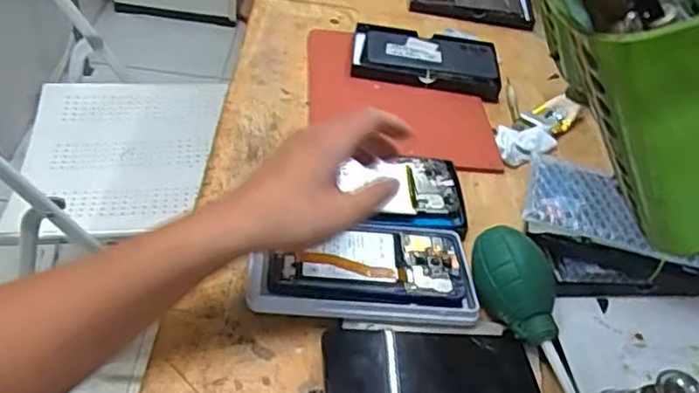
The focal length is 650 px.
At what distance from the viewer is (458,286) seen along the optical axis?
52.7 cm

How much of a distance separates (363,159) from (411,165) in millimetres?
104

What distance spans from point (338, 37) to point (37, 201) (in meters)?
0.42

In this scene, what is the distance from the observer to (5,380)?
0.39m

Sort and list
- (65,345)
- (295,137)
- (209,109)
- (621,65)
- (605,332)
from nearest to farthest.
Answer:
(621,65) → (65,345) → (295,137) → (605,332) → (209,109)

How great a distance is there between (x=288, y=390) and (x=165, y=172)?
609mm

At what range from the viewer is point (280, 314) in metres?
0.50

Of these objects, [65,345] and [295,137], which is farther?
[295,137]

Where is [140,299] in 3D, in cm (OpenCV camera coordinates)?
(-13.4, 6.6, 41.6)

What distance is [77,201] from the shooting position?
94.5 cm

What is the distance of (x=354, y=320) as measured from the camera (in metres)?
0.50

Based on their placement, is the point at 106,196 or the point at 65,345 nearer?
the point at 65,345

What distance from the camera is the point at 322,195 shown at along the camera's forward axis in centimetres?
43.5

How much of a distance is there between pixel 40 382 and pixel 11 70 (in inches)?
57.45

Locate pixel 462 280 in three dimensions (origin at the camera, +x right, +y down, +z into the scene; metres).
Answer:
(0.093, 0.069, 0.535)

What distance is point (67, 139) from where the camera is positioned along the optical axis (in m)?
1.04

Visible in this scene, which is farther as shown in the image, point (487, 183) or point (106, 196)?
point (106, 196)

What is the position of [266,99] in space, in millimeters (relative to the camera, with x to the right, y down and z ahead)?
(-90, -105, 698)

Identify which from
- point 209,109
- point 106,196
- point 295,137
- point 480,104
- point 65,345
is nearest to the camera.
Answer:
point 65,345

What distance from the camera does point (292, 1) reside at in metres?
0.86

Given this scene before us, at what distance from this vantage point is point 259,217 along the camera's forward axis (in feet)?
1.38

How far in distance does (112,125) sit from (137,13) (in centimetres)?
103.1

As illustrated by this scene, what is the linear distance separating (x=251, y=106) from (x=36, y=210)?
34.9cm
